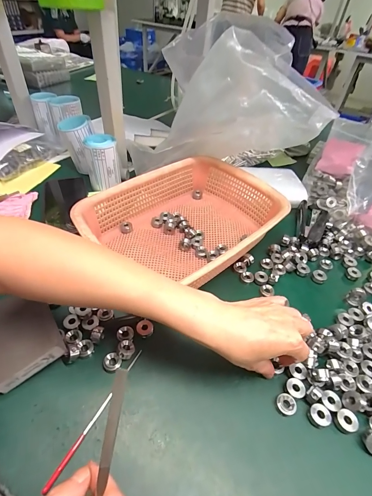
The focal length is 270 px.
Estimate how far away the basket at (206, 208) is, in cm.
42.8
